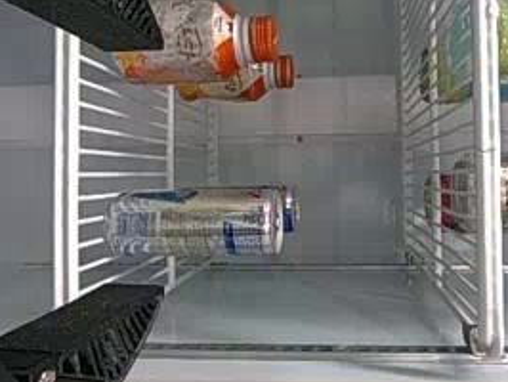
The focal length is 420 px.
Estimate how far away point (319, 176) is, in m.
0.606
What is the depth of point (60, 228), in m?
0.280
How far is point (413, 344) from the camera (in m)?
0.312
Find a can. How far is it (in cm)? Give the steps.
Position in the image: (195, 220)
Edges: (193, 188), (193, 254)
Span in the image = 254 - 188 = 66 px
Real span ≈ 5.3 cm
Distance from the camera = focal length · real span / span in the image = 420 · 5.3 / 66 = 33.7 cm
